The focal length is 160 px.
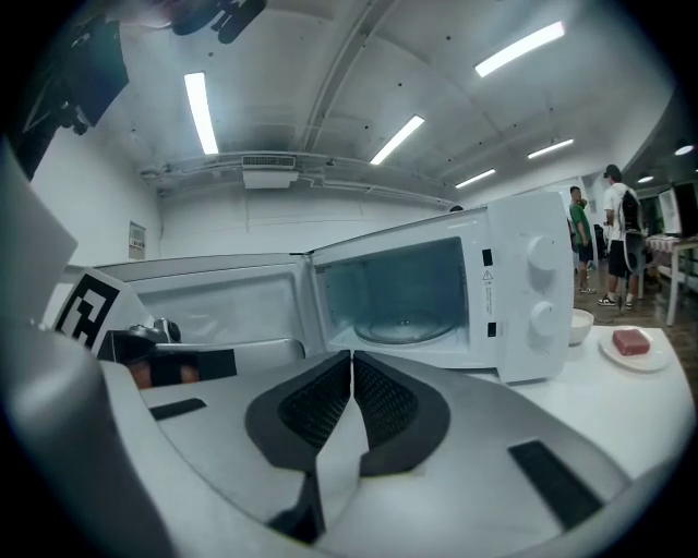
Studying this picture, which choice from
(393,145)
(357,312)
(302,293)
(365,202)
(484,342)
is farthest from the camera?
(365,202)

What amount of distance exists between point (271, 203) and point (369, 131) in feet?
7.652

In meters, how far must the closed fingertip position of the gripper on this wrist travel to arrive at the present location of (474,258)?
0.201

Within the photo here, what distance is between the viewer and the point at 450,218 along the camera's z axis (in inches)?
7.63

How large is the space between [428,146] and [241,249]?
170.71 inches

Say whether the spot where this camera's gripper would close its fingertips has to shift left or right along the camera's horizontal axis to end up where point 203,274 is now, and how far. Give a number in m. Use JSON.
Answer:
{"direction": "left", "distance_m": 0.199}

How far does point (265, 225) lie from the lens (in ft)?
9.350

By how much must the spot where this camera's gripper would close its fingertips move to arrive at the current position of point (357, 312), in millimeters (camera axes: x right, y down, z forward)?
(28, 65, 371)

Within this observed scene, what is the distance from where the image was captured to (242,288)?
238 mm

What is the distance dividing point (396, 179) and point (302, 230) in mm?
2666

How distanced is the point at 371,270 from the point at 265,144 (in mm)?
3148

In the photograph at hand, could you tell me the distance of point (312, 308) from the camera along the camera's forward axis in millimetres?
331

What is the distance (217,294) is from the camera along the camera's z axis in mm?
206

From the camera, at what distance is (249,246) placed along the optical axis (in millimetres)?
2717

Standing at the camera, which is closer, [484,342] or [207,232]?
[484,342]

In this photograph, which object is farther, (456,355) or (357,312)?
(357,312)

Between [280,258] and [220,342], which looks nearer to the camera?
[220,342]

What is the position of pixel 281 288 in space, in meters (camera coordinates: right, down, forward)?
(-0.127, 0.030, 0.294)

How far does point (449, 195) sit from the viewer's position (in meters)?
4.506

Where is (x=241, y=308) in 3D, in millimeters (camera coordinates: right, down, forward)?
(-174, 59, 233)

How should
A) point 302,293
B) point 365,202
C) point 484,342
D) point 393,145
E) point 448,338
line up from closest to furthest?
point 484,342
point 448,338
point 302,293
point 393,145
point 365,202

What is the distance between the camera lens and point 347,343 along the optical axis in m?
0.327

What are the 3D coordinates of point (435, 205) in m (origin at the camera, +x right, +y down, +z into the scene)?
(2.778, -2.178, 4.776)

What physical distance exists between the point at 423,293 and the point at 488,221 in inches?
12.31

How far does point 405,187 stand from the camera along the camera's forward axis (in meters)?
3.843

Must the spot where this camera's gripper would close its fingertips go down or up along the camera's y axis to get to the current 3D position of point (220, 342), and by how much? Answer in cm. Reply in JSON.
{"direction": "down", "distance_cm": 5.4}

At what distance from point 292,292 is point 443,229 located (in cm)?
27.8
